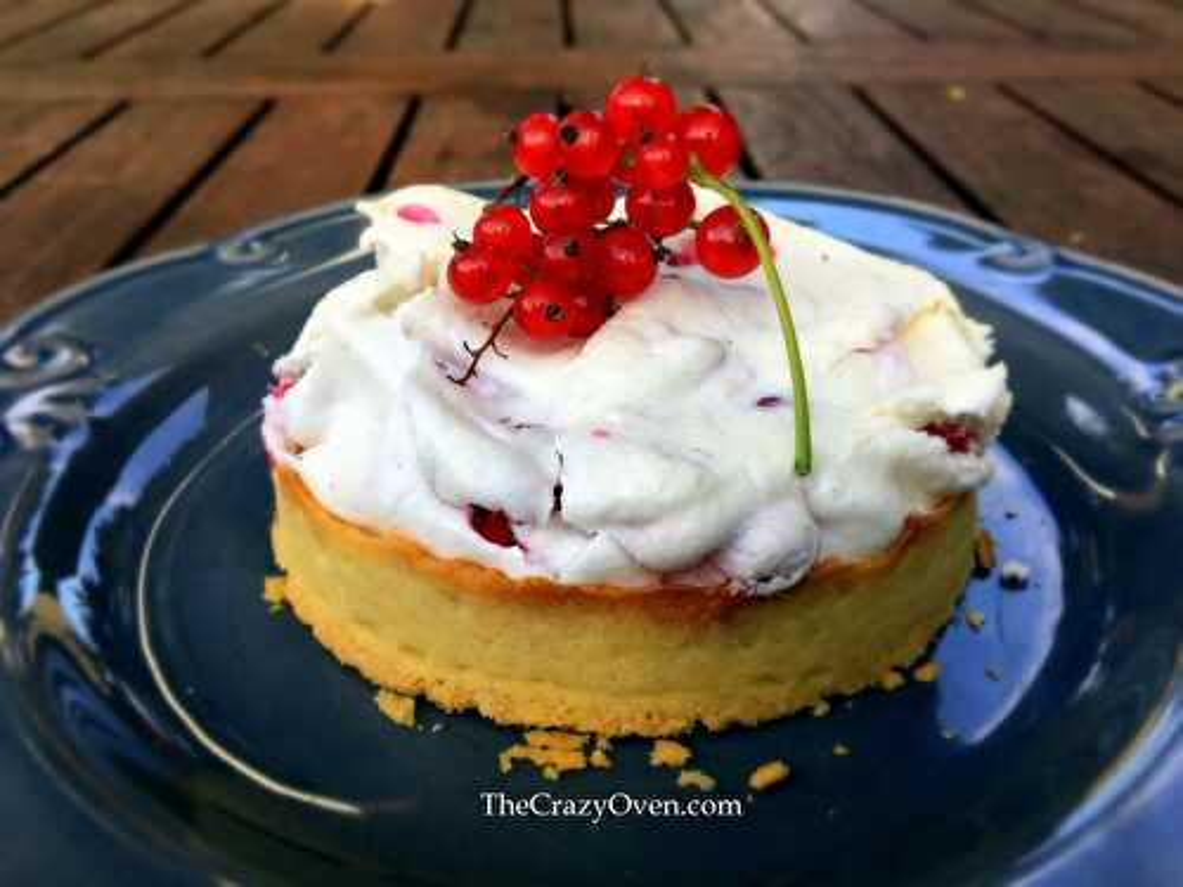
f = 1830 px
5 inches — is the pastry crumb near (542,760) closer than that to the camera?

Nope.

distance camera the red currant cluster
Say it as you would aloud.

Ten inches.

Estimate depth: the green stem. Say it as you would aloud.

Nine inches.

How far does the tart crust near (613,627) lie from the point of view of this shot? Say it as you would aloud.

Nine inches.

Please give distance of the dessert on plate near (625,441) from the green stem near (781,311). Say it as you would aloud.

One inch.

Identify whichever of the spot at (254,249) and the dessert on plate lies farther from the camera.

The spot at (254,249).

